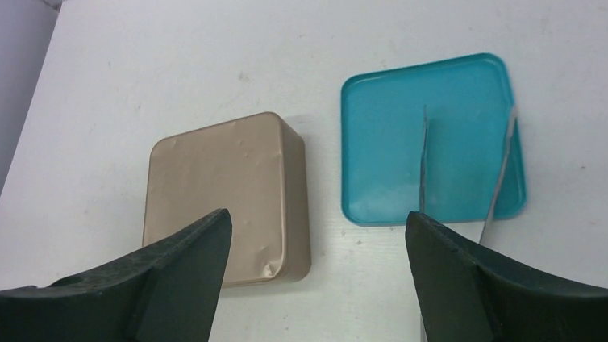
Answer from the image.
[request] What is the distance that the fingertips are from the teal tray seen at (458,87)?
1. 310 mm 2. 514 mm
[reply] 1
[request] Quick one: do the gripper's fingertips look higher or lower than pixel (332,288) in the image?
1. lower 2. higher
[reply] 2
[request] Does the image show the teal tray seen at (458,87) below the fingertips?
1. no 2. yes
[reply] 1
